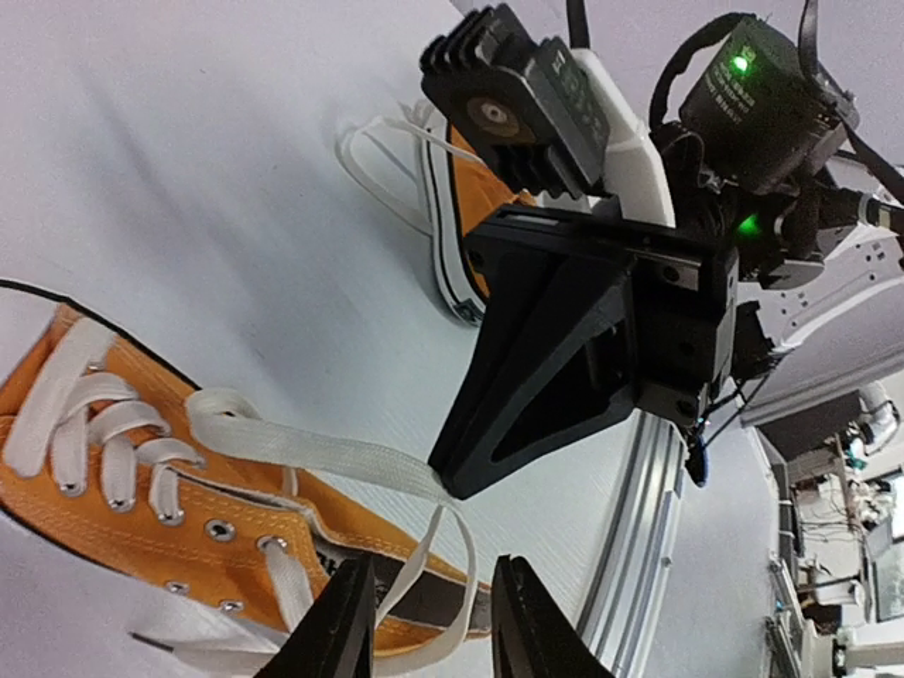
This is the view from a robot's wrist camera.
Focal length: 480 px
[request] What lateral offset separates the shoe @ column 156, row 476 from the gripper's fingertips?
[reply] The lateral offset of the shoe @ column 156, row 476 from the gripper fingertips is 9 centimeters to the left.
[request] How far does the hand need to go straight ahead to be even with the shoe @ column 156, row 476?
[reply] Along the gripper's pointing direction, the shoe @ column 156, row 476 lies ahead of the fingertips by 3 centimeters.
